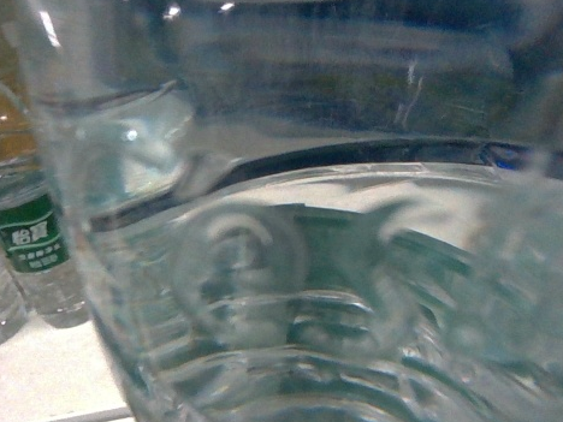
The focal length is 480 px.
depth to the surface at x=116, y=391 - 0.316 meters
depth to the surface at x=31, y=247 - 0.336 meters
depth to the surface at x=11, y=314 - 0.379 meters
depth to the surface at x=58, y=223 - 0.340 meters
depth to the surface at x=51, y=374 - 0.339 meters
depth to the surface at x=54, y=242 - 0.344 meters
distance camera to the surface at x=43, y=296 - 0.363 meters
